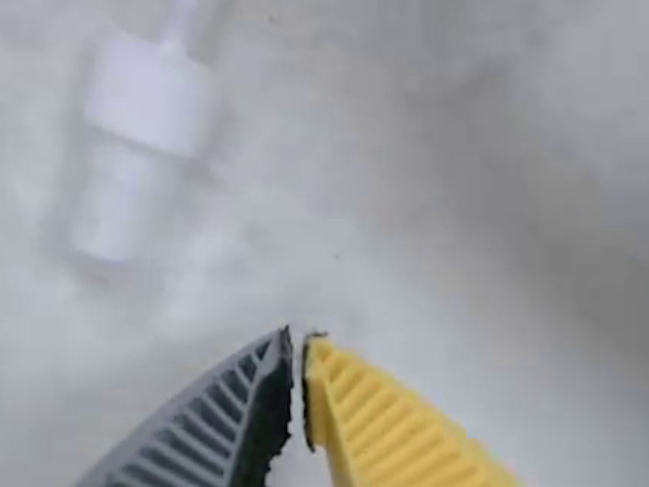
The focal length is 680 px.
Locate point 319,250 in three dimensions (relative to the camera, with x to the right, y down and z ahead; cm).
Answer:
(-0.1, 0.1, 14.7)

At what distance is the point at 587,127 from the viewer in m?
0.142

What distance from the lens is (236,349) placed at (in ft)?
0.491

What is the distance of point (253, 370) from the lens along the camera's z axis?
119mm

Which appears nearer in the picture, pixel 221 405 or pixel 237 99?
pixel 221 405

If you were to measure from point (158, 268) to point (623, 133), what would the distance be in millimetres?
102

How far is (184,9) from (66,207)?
0.048 metres

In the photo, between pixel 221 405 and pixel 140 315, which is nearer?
pixel 221 405

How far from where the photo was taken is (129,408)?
0.152 meters

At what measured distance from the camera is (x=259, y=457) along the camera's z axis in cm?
10.7

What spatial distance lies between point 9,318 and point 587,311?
125 mm

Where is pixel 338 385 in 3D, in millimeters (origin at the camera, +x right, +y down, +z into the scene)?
(2, 24, 116)

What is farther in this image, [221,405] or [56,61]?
[56,61]

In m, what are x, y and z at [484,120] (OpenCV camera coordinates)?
(0.033, -0.026, 0.142)

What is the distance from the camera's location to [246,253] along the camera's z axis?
0.148 metres

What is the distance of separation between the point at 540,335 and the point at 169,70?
9.6 centimetres

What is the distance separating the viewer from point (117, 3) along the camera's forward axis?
0.465 ft

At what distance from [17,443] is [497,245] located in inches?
4.48

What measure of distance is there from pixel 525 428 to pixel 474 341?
2.3 centimetres

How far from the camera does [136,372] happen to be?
0.151 metres

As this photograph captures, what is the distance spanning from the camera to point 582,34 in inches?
5.49
